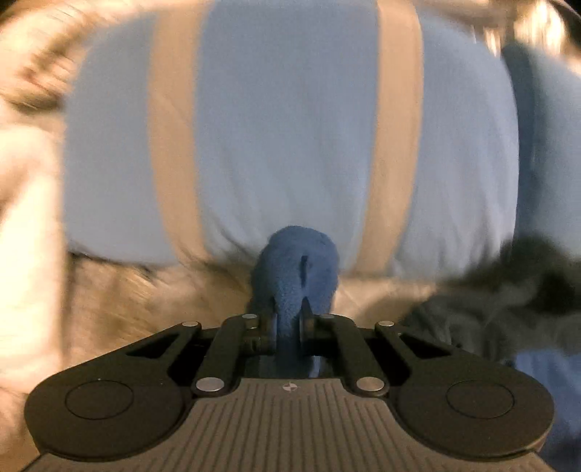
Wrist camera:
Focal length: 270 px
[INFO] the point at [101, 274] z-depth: 30.9 centimetres
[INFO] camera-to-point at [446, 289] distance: 29.2 centimetres
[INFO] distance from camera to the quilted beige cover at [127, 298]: 28.0 centimetres
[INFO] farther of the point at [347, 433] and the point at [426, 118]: the point at [426, 118]
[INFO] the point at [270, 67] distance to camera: 20.3 centimetres
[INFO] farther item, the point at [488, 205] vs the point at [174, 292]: the point at [174, 292]
